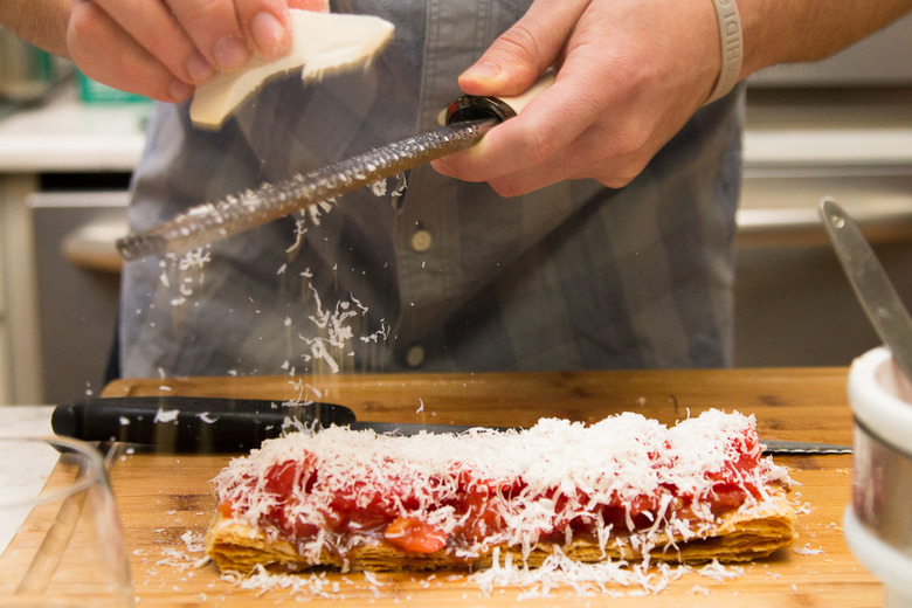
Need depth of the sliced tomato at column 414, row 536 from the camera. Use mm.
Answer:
543 millimetres
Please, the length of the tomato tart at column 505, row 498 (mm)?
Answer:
228 millimetres
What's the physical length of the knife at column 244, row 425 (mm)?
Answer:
360 millimetres
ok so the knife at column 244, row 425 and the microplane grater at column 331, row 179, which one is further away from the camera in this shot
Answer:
The knife
